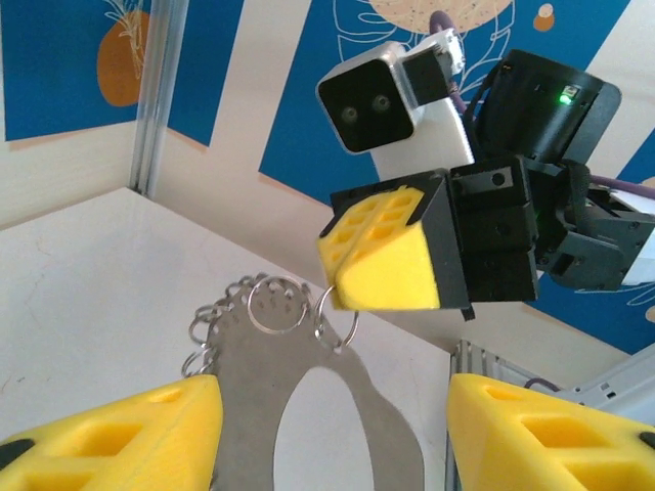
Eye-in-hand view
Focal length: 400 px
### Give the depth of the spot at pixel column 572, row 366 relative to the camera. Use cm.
73.8 cm

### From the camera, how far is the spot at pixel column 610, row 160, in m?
0.595 m

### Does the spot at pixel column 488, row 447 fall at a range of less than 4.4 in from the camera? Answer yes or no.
Yes

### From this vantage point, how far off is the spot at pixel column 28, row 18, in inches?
19.7 in

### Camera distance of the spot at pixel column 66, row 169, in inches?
26.1 in

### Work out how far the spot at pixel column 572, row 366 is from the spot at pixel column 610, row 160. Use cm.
38.2 cm

